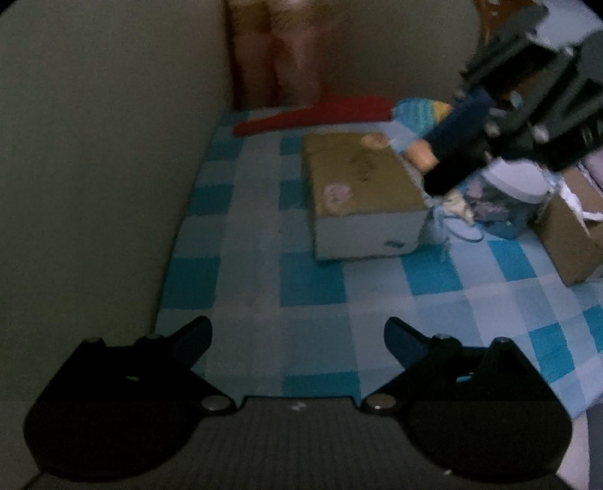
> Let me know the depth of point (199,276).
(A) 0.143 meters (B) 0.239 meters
B
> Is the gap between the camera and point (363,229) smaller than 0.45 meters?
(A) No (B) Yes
B
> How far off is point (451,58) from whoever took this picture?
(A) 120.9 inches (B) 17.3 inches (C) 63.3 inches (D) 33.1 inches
D
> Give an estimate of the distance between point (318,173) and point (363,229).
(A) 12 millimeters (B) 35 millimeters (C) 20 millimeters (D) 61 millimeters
D
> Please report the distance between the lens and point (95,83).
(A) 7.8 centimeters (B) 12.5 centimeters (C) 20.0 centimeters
B
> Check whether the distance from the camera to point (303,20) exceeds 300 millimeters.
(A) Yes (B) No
A
